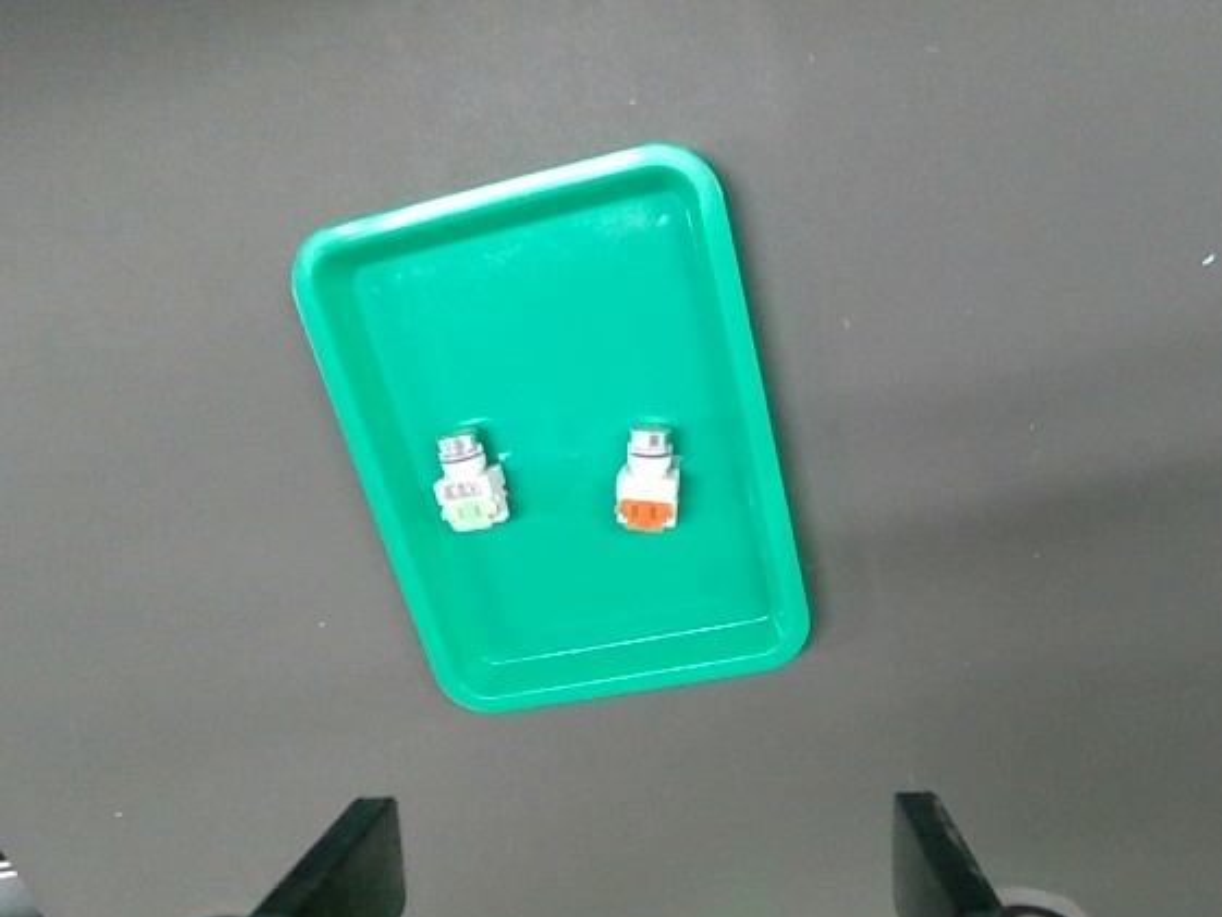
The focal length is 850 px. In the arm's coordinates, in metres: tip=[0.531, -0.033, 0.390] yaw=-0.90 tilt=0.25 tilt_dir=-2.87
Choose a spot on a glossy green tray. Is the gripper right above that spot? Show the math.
Glossy green tray: at (554, 310)
Spot straight below the gripper: (746, 443)
Offset right in the image ≈ -0.120 m
Offset up in the image ≈ 0.077 m
Image right, in the arm's axes = (cos(yaw), sin(yaw)) = (cos(-0.90), sin(-0.90)) = (0.622, -0.783)
Image up, in the arm's axes = (-sin(yaw), cos(yaw)) = (0.783, 0.622)
Move = offset right × image right + offset up × image up = -0.120 × (0.622, -0.783) + 0.077 × (0.783, 0.622) = (-0.014, 0.142) m
New position = tip + move = (0.531, -0.033) + (-0.014, 0.142) = (0.517, 0.109) m
Length of the move = √((-0.014)² + 0.142²) = 0.143 m
Lined up (within 0.02 m)? 0.143 ≥ 0.02, so no
